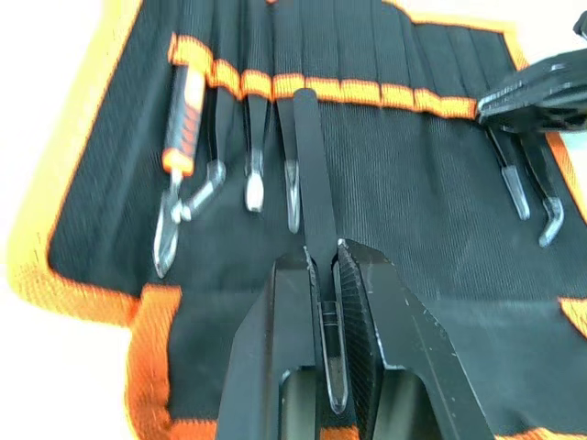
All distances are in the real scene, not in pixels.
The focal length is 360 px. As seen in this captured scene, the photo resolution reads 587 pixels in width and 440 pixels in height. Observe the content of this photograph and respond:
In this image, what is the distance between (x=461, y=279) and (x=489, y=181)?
50mm

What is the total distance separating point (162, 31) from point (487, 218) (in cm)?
15.4

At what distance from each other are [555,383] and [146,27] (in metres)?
0.202

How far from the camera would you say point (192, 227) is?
12.7cm

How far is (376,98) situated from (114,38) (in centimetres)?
11.1

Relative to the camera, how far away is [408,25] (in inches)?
7.43

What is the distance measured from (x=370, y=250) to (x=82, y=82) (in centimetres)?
12.3

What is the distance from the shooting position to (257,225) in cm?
13.0

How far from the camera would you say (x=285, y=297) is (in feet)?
0.223

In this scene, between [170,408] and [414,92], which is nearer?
[170,408]

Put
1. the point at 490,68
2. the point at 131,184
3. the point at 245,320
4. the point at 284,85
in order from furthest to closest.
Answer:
the point at 490,68
the point at 284,85
the point at 131,184
the point at 245,320

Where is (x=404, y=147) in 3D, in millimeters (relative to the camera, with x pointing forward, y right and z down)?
(157, 48, -32)

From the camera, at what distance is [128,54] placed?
5.46 inches

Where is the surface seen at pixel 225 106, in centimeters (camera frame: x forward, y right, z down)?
(14.6, -2.8, -4.6)

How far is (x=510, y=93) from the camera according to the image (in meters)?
0.162

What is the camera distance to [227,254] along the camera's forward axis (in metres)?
0.124

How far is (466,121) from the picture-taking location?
0.171m

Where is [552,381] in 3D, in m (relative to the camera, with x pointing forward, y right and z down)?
(0.123, 0.089, 0.056)

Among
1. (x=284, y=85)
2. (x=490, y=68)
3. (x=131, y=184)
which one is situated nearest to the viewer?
(x=131, y=184)

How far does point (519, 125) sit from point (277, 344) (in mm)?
164

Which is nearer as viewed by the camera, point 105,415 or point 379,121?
point 105,415

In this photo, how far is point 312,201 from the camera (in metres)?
0.109

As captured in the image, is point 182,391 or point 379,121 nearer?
point 182,391
